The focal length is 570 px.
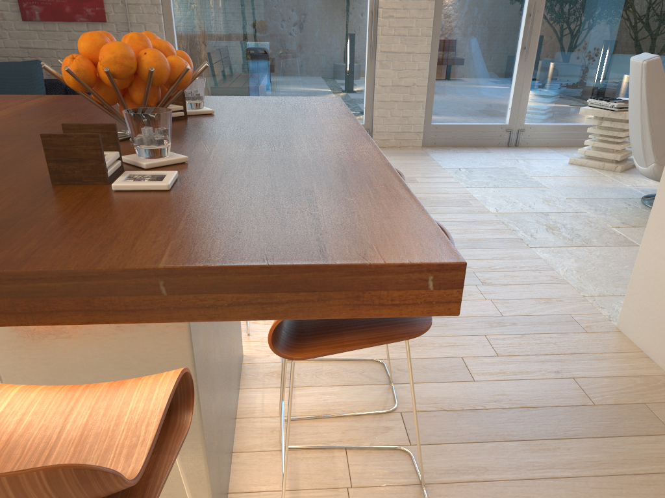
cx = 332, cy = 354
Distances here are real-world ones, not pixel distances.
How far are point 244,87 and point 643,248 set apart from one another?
460 cm

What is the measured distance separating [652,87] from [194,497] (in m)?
3.98

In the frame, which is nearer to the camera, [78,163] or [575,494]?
[78,163]

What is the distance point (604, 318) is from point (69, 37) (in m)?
5.35

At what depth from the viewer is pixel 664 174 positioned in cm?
218

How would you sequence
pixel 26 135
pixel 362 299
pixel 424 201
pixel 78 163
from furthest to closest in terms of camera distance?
pixel 424 201
pixel 26 135
pixel 78 163
pixel 362 299

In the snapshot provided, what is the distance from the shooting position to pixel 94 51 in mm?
1194

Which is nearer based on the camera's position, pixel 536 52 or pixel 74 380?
pixel 74 380

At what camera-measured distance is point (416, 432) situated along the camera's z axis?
1.53 meters

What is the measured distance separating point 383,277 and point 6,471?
0.55 m

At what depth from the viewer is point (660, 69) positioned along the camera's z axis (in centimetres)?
364

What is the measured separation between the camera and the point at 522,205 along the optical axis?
4179 millimetres

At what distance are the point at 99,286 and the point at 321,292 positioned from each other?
26cm

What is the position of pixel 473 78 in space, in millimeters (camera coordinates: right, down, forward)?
(1453, -2840, 5825)

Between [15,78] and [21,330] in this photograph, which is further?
[15,78]

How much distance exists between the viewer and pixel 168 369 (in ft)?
3.64

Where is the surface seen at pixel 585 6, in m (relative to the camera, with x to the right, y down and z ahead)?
(2.49, -3.43, 5.57)

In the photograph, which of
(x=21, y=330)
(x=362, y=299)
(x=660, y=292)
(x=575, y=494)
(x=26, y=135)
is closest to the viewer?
(x=362, y=299)

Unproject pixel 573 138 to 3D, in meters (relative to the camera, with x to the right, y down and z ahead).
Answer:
(2.61, -2.35, 6.15)

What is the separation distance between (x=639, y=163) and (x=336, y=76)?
3068mm

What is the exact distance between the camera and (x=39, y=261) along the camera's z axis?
0.67 m

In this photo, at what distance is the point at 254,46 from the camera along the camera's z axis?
552 centimetres

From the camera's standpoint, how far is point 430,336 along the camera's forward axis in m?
2.43
